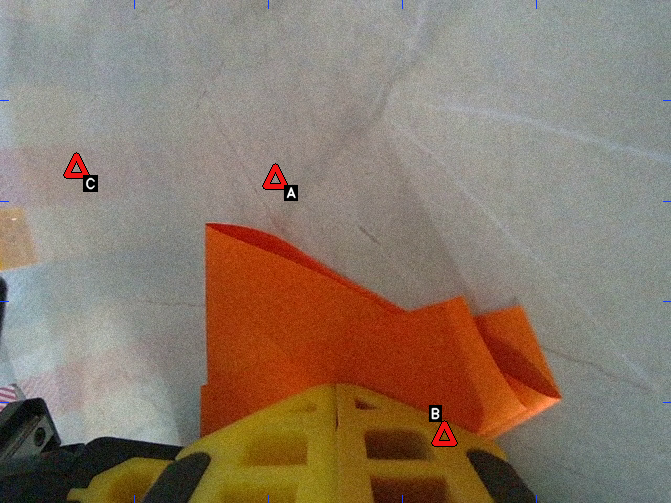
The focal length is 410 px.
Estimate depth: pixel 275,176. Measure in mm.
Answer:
94 millimetres
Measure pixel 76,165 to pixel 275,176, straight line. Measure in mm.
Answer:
142 millimetres
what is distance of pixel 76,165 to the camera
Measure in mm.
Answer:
187 millimetres
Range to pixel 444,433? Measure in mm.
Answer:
68 millimetres
